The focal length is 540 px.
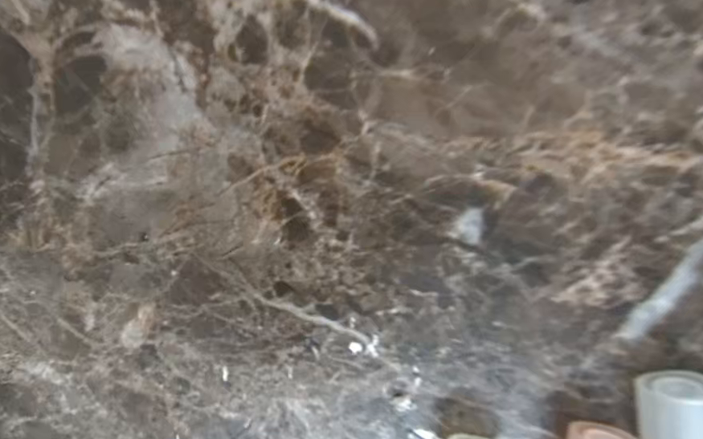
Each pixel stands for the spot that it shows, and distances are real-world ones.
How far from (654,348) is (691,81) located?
0.058 metres

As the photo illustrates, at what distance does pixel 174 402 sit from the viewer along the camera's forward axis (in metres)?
0.133

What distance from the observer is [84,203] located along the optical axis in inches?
4.85

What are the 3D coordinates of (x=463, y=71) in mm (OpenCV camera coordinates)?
(24, -32, 126)

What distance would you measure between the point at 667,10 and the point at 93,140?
132 millimetres

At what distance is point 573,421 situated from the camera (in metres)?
0.141

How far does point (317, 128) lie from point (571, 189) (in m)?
0.060

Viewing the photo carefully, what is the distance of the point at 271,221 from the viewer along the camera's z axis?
0.128 metres

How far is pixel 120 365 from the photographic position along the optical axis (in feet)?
0.427

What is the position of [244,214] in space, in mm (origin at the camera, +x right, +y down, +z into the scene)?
(-26, -1, 127)

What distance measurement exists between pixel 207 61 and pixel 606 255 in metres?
0.102

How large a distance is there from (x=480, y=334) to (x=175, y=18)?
0.100m

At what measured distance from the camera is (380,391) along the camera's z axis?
0.447ft

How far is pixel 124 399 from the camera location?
13.1cm

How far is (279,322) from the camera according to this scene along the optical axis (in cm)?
13.2

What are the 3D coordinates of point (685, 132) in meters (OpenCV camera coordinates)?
(0.073, -0.019, 0.132)

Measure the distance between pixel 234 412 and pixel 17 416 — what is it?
0.057 meters

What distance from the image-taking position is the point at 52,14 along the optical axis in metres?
0.116
